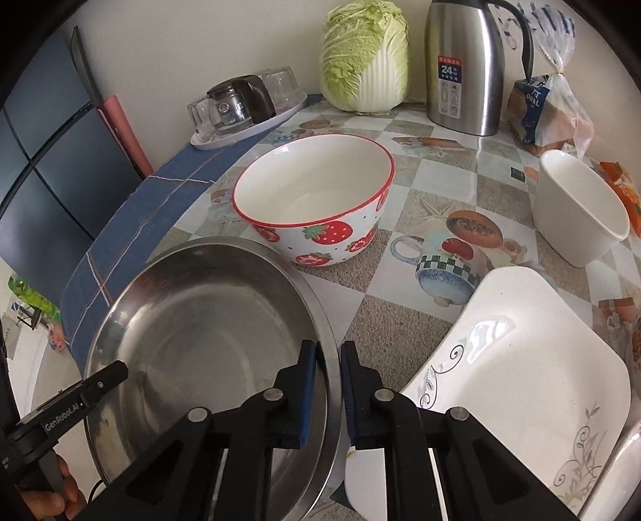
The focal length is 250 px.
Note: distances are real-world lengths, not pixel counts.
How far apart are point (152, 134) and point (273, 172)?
3.914 ft

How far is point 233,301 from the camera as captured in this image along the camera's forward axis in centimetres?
18.2

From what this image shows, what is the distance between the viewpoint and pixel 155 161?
1.008m

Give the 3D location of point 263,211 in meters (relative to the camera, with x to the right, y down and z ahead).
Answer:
(-0.050, -0.058, 0.191)

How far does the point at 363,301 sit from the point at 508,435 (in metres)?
0.132

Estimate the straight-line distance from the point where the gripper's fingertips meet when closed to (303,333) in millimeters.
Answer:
21

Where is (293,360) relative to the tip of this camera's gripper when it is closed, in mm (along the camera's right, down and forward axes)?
(-21, 13, 21)

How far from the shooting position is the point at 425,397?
10.7cm

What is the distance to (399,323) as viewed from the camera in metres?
0.152

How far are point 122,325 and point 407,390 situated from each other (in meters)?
0.241

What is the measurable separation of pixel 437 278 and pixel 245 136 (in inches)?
15.54

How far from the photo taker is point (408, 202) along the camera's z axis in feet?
0.677

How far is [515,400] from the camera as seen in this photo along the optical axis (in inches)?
3.95

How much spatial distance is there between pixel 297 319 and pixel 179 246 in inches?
5.00

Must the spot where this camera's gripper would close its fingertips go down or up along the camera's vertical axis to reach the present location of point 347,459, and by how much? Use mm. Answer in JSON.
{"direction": "down", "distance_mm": 41}

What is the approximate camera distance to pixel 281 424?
6.7 centimetres

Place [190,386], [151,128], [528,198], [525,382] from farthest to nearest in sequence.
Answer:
1. [151,128]
2. [528,198]
3. [190,386]
4. [525,382]

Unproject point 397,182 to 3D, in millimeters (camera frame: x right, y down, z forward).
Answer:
(72, -99, 223)

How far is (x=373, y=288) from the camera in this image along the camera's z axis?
16.9 cm

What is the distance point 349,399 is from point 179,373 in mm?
150

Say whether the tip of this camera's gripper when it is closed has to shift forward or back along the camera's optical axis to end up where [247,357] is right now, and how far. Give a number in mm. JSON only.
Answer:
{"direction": "forward", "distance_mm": 29}

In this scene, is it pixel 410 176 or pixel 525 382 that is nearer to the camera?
pixel 525 382

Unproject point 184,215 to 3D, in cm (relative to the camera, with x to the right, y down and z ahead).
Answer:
(-17.9, -8.6, 27.0)

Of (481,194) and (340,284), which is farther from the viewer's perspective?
(481,194)

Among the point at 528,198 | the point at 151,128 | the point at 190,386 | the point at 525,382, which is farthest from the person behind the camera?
the point at 151,128

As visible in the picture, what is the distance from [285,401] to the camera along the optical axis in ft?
0.245
